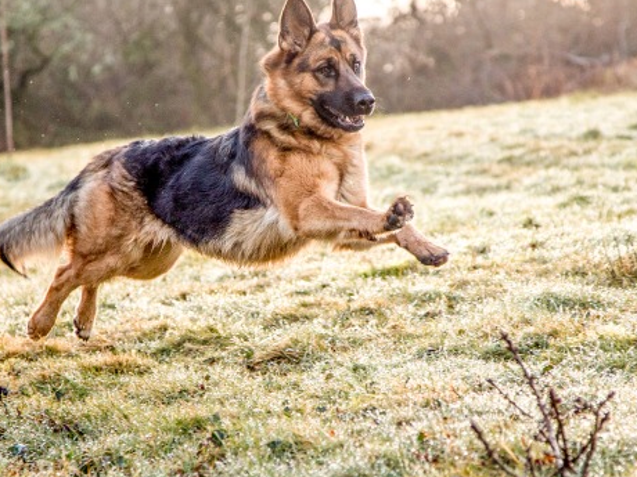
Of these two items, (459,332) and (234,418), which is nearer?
(234,418)

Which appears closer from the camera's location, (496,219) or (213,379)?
(213,379)

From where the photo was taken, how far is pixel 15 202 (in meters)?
15.9

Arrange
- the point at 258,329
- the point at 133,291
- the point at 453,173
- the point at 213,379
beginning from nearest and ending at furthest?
the point at 213,379, the point at 258,329, the point at 133,291, the point at 453,173

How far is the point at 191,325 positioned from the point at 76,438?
82.7 inches

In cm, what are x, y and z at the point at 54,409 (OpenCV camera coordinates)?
(-165, 108, 536)

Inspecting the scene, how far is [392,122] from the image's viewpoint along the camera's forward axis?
75.8ft

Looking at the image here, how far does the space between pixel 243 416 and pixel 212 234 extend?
206 cm

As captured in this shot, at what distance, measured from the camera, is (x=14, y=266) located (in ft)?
24.7

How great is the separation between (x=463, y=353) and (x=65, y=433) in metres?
2.50

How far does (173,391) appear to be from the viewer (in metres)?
5.50

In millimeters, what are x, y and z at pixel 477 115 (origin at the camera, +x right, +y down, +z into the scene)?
(3926, -3048, 21520)

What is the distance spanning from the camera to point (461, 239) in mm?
9128

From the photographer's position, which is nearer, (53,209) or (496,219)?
(53,209)

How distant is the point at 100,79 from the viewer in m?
36.3

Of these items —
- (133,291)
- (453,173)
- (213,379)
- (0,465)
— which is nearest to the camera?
(0,465)

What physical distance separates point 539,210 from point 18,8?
2699 cm

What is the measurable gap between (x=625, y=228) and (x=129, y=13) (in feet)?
105

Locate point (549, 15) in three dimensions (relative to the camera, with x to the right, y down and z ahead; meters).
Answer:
(8.56, -8.27, 32.39)

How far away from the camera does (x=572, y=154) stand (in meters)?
13.9

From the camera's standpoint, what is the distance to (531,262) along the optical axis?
7703mm

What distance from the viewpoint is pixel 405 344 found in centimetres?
586

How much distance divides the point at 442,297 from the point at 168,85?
3242 cm
